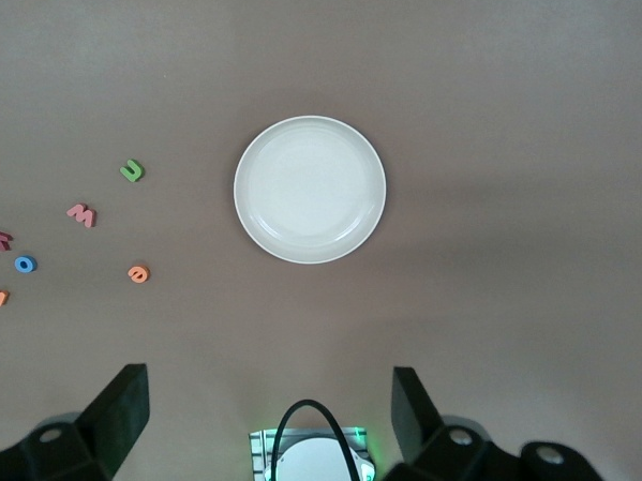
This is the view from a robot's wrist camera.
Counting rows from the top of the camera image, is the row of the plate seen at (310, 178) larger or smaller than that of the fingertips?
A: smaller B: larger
A
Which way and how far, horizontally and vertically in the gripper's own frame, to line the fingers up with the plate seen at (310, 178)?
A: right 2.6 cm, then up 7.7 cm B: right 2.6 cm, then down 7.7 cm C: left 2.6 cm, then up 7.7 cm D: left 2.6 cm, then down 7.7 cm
A
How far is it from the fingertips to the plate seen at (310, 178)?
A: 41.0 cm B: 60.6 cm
A
